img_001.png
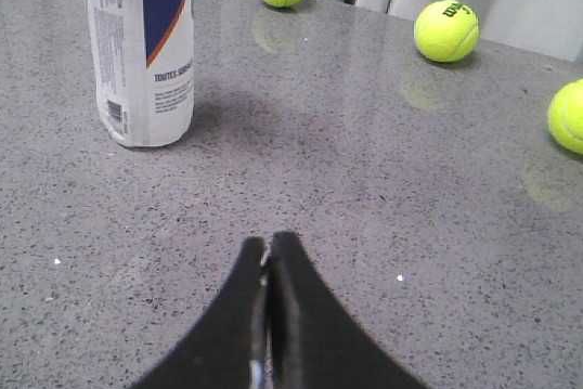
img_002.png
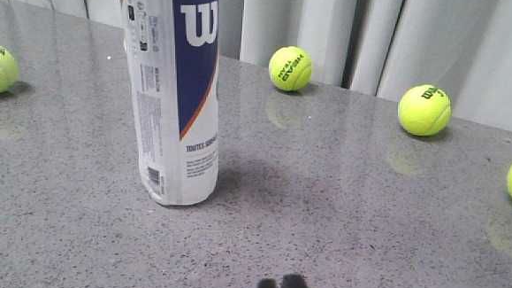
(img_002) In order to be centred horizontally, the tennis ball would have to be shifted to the left.
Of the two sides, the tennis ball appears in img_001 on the right.
